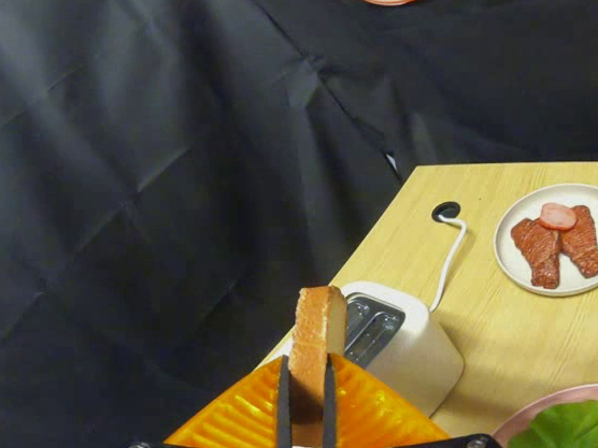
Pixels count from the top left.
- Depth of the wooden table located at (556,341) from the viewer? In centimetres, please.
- 30.7 cm.
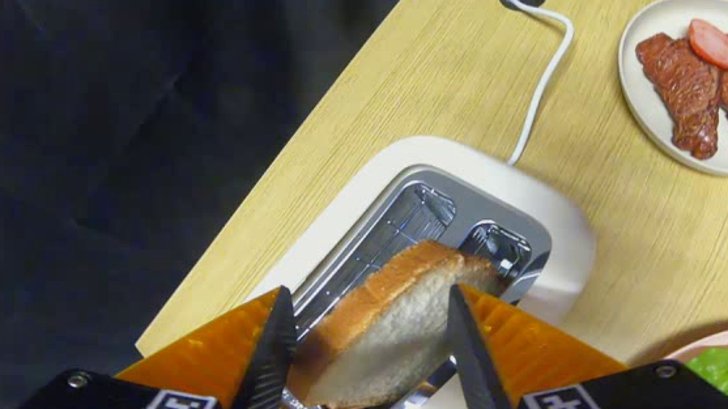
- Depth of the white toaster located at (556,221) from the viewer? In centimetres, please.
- 16.8 cm.
